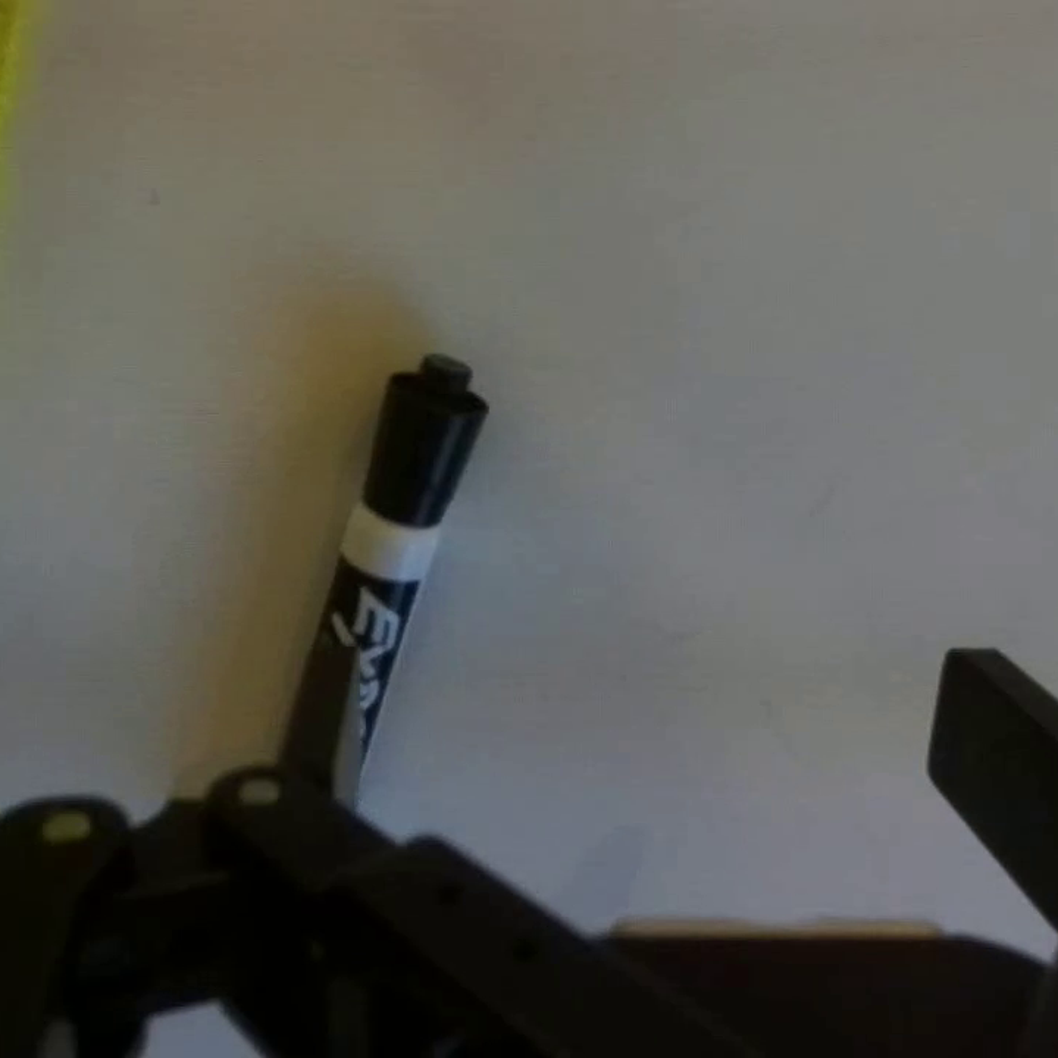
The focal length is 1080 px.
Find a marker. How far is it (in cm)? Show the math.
Position in the image: (432, 413)
Opposite edges: (338, 558), (419, 586)
Span in pixels = sqrt((419 - 338)^2 + (586 - 558)^2) = 86 px
Physical span: about 1.6 cm
Depth = focal length * physical span / span in pixels = 1080 * 1.6 / 86 = 20.1 cm
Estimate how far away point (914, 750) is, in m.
0.23
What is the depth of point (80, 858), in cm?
10.2
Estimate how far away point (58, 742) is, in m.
0.24
